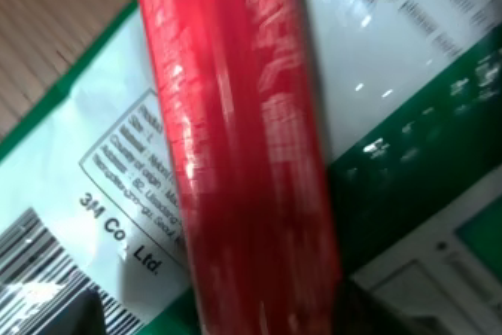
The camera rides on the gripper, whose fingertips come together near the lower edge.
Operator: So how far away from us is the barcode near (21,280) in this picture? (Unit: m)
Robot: That's 0.108 m.
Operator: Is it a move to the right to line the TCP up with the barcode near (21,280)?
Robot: no
